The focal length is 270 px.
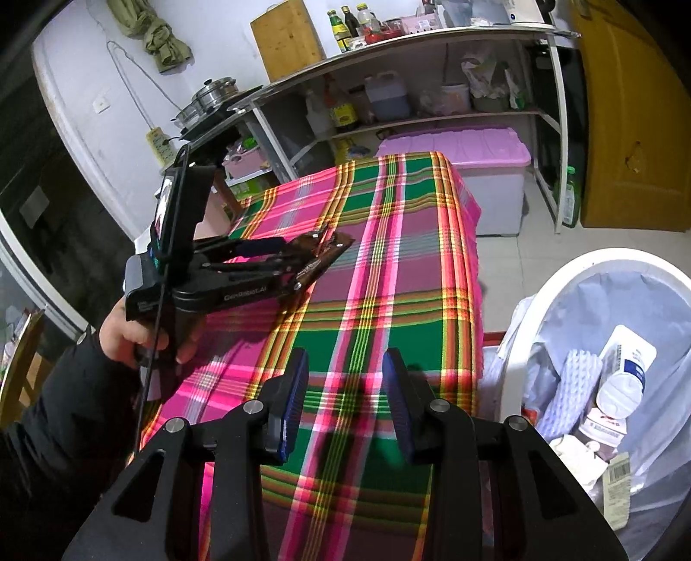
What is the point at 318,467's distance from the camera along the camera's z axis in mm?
133

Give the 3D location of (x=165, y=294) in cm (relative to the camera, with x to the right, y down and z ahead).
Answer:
(-12.6, 0.3, 15.7)

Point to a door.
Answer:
(626, 107)

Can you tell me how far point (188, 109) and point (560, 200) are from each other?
176.5 centimetres

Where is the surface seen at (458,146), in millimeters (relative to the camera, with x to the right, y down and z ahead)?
(378, -475, 728)

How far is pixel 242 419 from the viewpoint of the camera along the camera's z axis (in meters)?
0.070

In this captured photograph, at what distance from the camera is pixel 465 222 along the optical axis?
0.834 feet

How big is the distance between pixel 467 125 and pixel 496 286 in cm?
64.9

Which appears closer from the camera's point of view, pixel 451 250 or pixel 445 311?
pixel 445 311

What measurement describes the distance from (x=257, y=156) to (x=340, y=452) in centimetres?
105.9

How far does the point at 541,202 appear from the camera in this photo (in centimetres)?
85.3

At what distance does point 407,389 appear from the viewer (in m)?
0.090

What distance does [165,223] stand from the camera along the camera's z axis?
14.5 centimetres

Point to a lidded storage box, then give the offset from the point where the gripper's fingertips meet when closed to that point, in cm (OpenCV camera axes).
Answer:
[476,172], offset (39.3, -38.6, 53.5)

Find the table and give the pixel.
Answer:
[388, 268]

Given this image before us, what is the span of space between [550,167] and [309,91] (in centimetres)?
107.4

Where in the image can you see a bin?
(613, 344)

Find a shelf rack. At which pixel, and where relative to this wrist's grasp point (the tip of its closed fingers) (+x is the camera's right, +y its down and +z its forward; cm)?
[446,118], offset (40.0, -70.5, 68.9)

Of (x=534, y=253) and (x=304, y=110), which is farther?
(x=304, y=110)

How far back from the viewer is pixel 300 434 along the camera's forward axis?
0.153 metres

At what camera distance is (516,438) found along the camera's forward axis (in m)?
0.057

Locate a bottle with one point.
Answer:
[626, 371]

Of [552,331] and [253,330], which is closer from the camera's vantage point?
[552,331]
